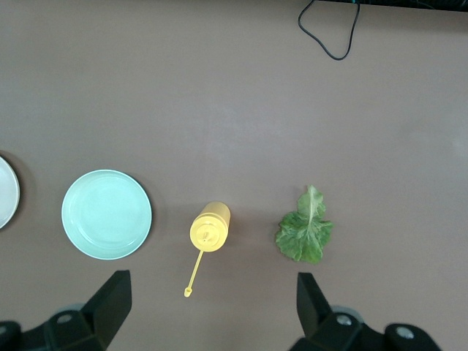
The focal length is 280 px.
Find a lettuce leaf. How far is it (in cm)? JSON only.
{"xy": [305, 234], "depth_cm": 61.4}
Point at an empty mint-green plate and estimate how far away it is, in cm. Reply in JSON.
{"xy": [107, 214], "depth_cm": 63.3}
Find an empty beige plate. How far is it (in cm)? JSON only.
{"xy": [6, 191], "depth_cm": 63.0}
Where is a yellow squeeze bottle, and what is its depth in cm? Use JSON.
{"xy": [210, 227], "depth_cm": 46.1}
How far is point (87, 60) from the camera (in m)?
0.62
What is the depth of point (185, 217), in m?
0.63
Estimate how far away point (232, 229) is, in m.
0.63
